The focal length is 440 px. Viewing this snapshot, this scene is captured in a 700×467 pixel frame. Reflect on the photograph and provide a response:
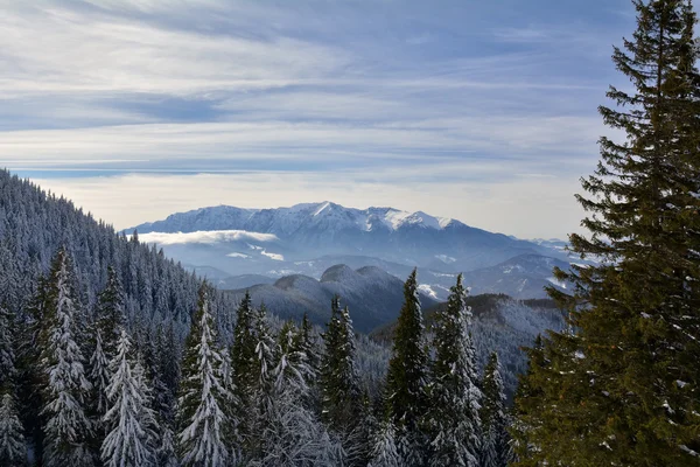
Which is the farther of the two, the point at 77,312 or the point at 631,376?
the point at 77,312

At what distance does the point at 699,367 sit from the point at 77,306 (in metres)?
44.0

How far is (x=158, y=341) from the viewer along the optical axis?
51.3 metres

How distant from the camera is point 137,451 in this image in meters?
30.5

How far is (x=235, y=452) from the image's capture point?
3083cm

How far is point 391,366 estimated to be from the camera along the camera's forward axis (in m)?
32.7

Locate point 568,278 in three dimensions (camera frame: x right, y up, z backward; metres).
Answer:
(5.68, -1.17, -11.38)

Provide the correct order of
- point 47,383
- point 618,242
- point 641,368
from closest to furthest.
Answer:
1. point 641,368
2. point 618,242
3. point 47,383

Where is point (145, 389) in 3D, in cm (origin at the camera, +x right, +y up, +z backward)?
(-1559, -1186, -3338)

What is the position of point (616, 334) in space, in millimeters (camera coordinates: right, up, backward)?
(5903, -2234, -9703)

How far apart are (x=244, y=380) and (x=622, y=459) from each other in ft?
98.8

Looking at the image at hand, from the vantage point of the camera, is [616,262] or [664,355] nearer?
[664,355]

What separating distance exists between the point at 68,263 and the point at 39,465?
20.4 meters

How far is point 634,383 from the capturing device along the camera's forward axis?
28.0ft

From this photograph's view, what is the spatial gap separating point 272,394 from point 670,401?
21856 millimetres

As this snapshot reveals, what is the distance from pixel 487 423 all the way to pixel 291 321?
23364 millimetres

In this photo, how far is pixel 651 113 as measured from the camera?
1019 centimetres

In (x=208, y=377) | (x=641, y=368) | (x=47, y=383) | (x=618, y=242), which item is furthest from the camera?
(x=47, y=383)

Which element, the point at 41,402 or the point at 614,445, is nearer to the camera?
the point at 614,445

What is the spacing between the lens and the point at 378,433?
30406 mm

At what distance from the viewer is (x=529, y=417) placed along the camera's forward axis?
11.6 m

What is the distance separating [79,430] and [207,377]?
1483 cm

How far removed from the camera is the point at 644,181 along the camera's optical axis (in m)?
10.5
